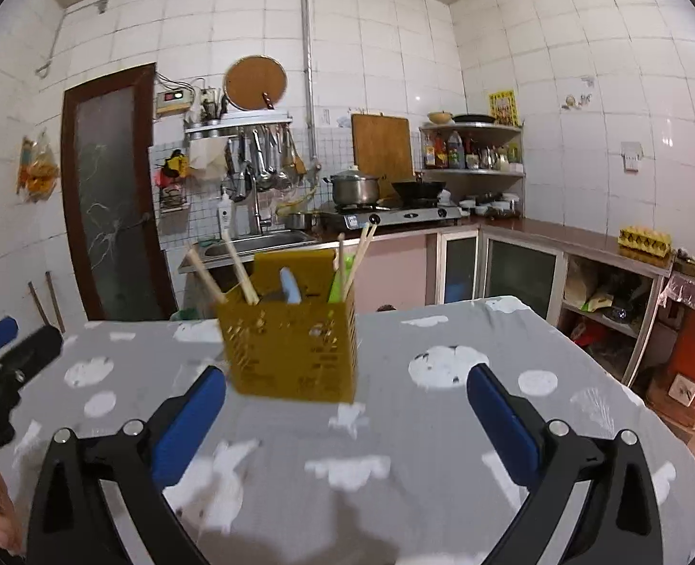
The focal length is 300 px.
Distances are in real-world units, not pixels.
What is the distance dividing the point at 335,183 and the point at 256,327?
1230 mm

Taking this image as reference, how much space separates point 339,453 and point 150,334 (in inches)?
17.81

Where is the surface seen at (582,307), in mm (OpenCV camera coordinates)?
(1092, 121, 1046)

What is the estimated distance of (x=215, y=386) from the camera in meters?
0.095

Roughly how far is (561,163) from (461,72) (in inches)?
46.17

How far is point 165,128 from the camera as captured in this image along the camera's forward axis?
4.011 feet

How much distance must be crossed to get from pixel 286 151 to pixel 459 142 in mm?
1157

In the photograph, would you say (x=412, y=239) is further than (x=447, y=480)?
Yes

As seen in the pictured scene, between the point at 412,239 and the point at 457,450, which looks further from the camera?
the point at 412,239

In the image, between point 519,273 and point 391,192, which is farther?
point 391,192

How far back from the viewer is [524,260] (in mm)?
1298

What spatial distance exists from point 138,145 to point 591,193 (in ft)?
8.584

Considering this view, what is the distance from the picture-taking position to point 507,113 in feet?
5.358

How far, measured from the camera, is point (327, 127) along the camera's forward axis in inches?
62.92

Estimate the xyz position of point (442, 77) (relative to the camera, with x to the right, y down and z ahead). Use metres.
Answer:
(0.749, -1.595, 1.809)

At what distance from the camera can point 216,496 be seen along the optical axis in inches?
7.65

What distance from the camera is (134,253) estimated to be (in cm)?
136.3

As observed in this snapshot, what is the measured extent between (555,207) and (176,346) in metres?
2.057

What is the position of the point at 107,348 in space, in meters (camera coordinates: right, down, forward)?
(-0.470, 0.130, 0.425)

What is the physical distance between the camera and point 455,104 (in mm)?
1916

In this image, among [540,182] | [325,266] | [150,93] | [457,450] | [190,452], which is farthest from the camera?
[540,182]

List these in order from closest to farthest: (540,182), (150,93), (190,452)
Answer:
(190,452) → (150,93) → (540,182)

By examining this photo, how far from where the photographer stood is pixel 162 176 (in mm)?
1234
